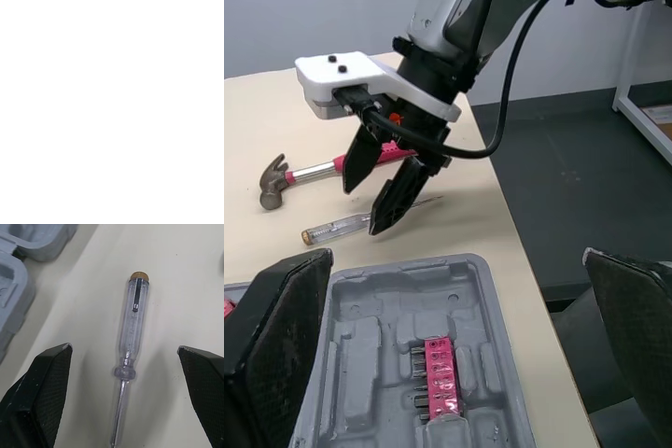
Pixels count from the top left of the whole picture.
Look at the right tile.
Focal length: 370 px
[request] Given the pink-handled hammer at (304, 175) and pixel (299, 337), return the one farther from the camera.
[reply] pink-handled hammer at (304, 175)
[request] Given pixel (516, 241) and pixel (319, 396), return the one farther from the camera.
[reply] pixel (516, 241)
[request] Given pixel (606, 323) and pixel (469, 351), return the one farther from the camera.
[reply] pixel (469, 351)
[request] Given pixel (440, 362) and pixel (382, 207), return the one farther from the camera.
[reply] pixel (382, 207)
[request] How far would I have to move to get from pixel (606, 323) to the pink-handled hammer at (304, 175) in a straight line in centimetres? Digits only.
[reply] 34.5
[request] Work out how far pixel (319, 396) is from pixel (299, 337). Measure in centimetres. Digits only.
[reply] 15.8
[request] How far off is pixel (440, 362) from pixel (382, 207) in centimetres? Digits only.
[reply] 12.7
